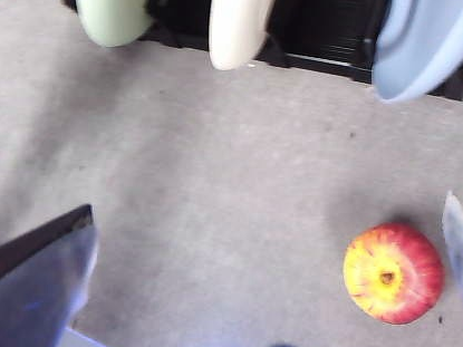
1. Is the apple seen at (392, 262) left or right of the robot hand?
right
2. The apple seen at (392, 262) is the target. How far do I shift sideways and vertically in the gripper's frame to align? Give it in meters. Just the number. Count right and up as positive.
0.083, -0.149
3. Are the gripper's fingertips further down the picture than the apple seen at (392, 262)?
no
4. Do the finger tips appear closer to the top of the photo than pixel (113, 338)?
yes
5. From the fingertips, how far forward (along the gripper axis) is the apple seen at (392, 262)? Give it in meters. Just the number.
0.181
